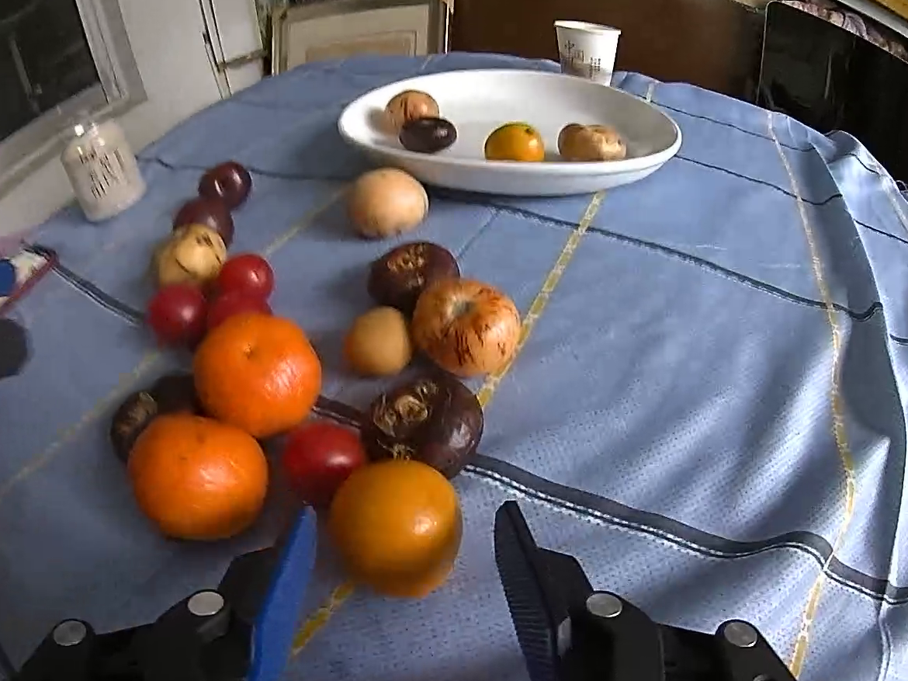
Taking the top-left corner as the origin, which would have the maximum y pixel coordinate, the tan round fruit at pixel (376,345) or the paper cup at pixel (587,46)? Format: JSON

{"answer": "the tan round fruit"}

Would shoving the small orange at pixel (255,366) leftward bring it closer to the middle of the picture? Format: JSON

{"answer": "no"}

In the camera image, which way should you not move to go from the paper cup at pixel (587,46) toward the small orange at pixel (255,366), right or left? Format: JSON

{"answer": "right"}

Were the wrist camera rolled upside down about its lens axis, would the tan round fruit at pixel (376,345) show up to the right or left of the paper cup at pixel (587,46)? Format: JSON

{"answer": "right"}

